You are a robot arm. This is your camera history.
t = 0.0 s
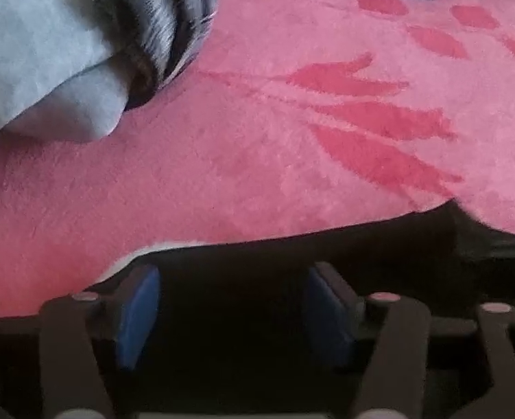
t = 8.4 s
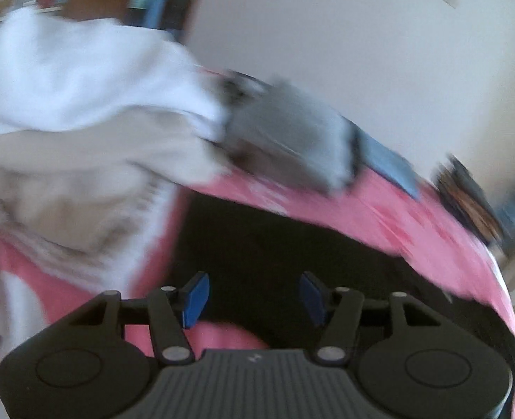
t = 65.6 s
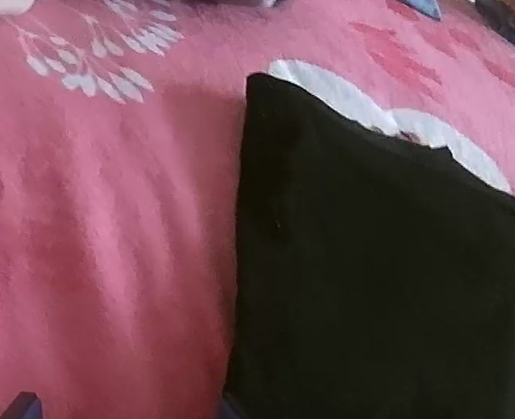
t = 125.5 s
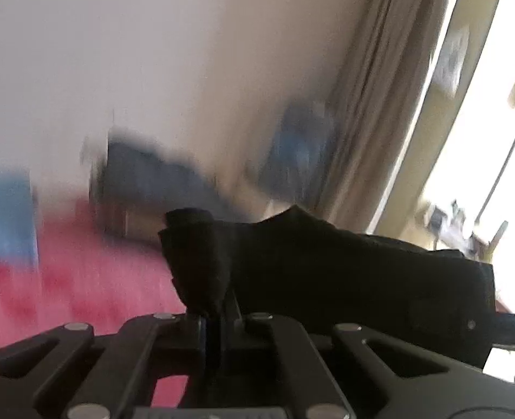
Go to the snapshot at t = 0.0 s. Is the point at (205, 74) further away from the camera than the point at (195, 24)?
yep
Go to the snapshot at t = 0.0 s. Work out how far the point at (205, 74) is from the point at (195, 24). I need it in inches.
2.0 inches
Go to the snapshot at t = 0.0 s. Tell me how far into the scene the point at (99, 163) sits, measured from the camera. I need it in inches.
9.2 inches
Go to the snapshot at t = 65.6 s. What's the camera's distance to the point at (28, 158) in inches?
9.7 inches
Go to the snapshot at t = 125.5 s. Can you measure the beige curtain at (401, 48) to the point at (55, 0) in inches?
49.5 inches
